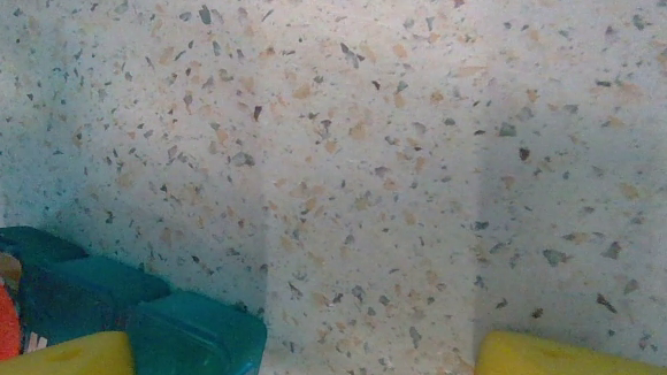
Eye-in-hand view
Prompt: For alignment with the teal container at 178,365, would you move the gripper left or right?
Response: Left

